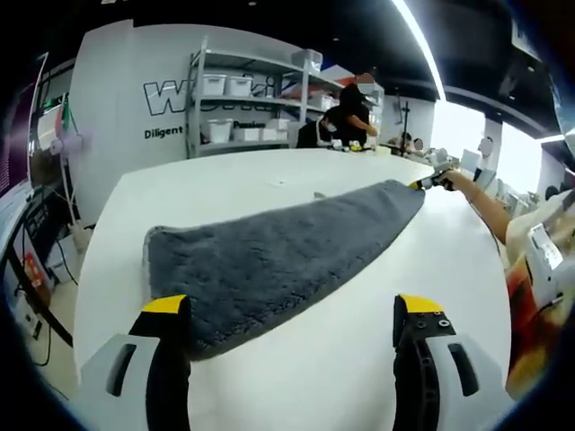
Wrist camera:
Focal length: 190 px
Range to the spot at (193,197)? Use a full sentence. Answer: The depth of the spot at (193,197) is 393 mm.
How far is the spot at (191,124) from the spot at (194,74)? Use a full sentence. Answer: Measured in 3D, the distance from the spot at (191,124) to the spot at (194,74) is 721 mm.
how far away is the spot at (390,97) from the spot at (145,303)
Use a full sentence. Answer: Measured in 3D, the distance from the spot at (145,303) to the spot at (390,97) is 6764 mm.
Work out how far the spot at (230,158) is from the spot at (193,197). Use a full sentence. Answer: The vector from the spot at (230,158) to the spot at (193,197) has a length of 484 mm.
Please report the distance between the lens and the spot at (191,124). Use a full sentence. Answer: The spot at (191,124) is at a depth of 2054 mm.
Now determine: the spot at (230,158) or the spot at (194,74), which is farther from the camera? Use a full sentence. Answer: For the spot at (230,158) versus the spot at (194,74), the deeper object is the spot at (194,74).
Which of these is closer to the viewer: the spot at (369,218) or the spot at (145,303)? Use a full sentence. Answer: Measured from the camera, the closer of the spot at (369,218) and the spot at (145,303) is the spot at (145,303).
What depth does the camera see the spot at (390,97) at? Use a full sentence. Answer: The spot at (390,97) has a depth from the camera of 4600 mm.
